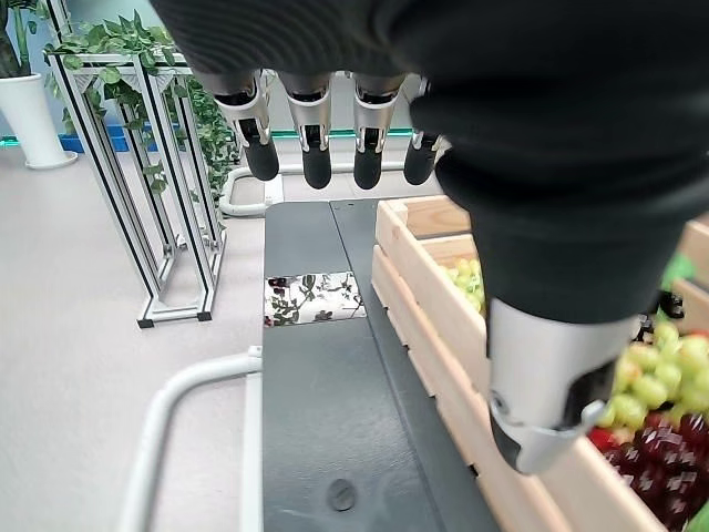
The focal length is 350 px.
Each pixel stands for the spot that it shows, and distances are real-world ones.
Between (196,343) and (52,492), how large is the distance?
59.8 centimetres

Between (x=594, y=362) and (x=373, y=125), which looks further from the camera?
(x=373, y=125)

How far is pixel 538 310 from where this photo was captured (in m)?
0.067

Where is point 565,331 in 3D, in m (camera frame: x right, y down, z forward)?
(0.039, 0.009, 0.066)

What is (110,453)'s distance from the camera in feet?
3.168

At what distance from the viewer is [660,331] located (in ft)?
1.273

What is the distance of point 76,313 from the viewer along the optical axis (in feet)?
4.759

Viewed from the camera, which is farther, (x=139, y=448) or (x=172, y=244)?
(x=172, y=244)

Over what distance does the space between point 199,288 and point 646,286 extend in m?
1.822

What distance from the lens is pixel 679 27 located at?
0.126ft

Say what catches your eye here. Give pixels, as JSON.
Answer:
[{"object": "crate wall", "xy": [431, 299]}]

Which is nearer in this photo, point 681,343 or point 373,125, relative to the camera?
point 373,125

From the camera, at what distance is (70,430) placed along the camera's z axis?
1.012m

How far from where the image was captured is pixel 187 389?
1176mm

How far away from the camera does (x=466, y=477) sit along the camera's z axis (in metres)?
0.299

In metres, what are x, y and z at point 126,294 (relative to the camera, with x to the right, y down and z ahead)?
(-1.063, 0.038, 1.581)

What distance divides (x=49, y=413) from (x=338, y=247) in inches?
42.57
